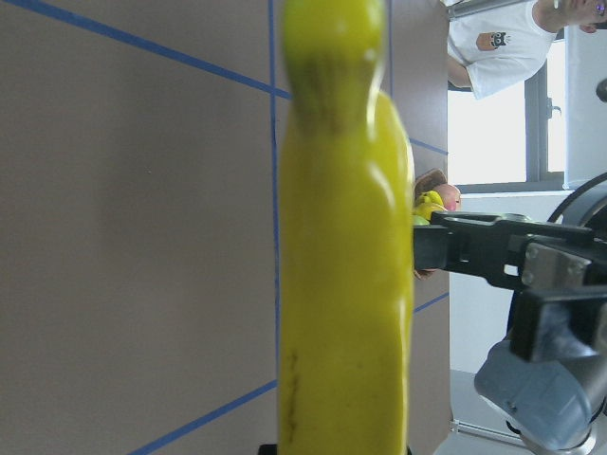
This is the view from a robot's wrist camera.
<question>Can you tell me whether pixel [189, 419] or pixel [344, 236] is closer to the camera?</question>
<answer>Pixel [344, 236]</answer>
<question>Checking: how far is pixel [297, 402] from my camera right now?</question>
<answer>About 4.5 in</answer>
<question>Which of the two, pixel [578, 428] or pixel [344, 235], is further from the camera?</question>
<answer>Pixel [578, 428]</answer>
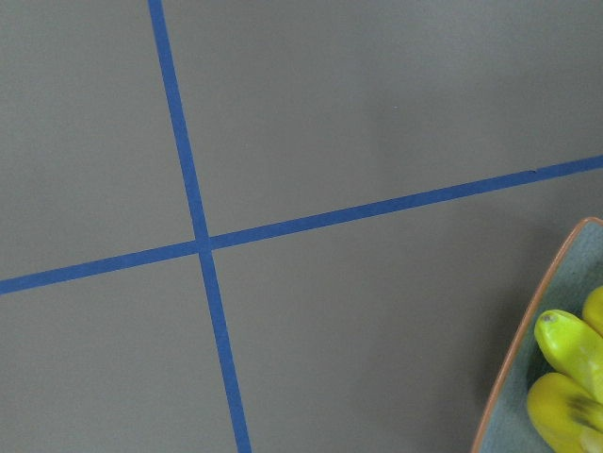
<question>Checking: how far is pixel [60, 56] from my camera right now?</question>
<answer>About 13.0 in</answer>
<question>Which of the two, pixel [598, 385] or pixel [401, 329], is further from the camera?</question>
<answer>Pixel [401, 329]</answer>
